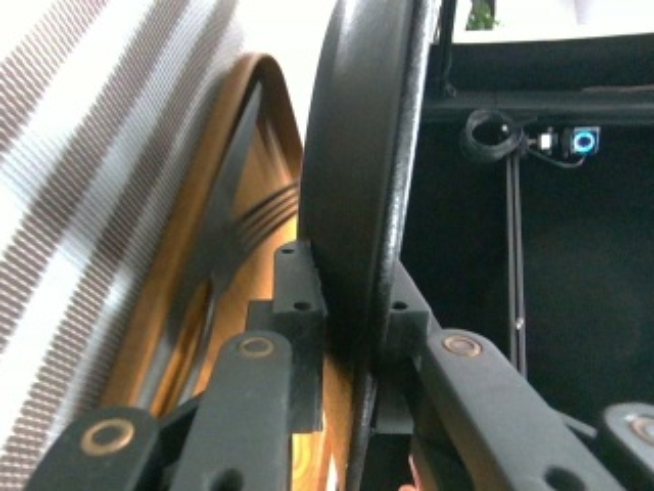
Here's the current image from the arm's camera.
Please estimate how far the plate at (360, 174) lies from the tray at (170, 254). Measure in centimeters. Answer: About 8.0 centimeters.
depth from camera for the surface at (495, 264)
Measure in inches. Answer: About 55.6 inches.
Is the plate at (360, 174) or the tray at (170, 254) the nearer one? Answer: The plate.
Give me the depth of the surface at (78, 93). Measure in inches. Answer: About 4.0 inches.
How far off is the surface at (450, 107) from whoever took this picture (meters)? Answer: About 1.515 meters.
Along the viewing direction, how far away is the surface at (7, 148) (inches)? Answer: About 3.3 inches.
